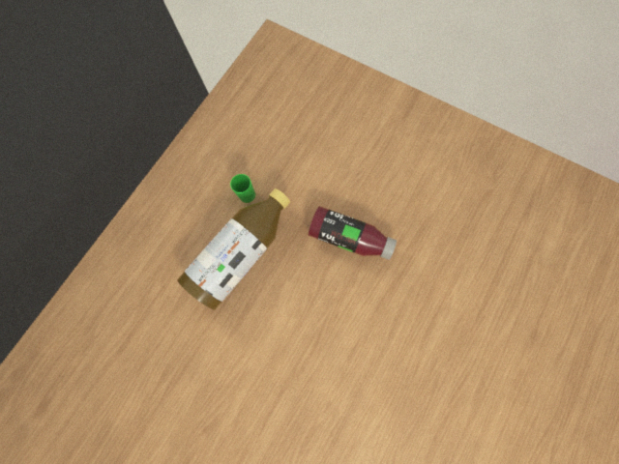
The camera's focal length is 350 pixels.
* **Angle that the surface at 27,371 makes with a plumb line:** 90 deg
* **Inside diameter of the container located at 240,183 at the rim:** 0.03 meters
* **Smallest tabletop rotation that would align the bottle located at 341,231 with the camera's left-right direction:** 22 deg
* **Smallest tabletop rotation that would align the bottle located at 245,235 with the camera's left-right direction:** 51 deg
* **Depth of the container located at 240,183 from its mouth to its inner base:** 0.04 meters
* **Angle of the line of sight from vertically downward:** 15 deg
